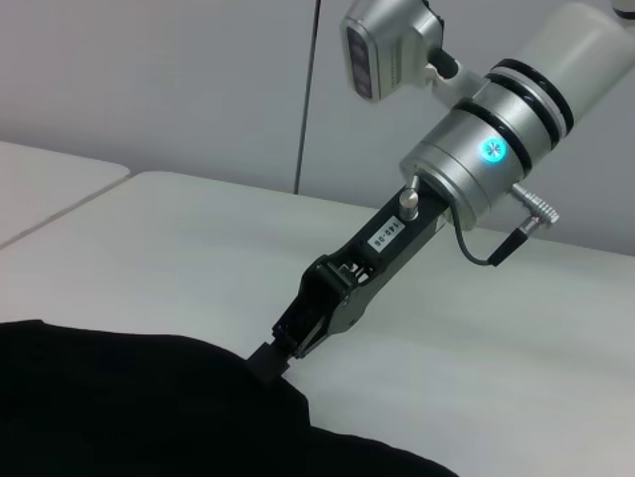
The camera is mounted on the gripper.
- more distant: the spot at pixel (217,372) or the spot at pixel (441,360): spot at pixel (441,360)
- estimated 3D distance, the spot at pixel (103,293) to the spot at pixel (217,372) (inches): 5.8
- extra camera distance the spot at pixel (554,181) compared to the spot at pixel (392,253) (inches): 15.0
